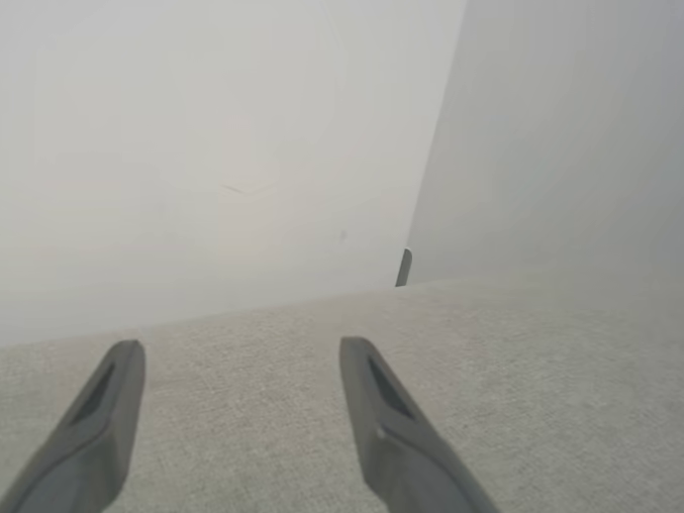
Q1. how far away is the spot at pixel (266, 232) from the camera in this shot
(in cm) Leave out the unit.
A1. 55.4

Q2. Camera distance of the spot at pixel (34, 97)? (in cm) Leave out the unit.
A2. 37.4

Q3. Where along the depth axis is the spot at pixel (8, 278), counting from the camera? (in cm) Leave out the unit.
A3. 41.5

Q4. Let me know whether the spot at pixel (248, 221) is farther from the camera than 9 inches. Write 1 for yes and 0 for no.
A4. 1

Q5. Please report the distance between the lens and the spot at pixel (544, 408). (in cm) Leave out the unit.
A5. 26.0

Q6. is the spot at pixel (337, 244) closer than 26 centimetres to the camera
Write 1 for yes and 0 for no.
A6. 0

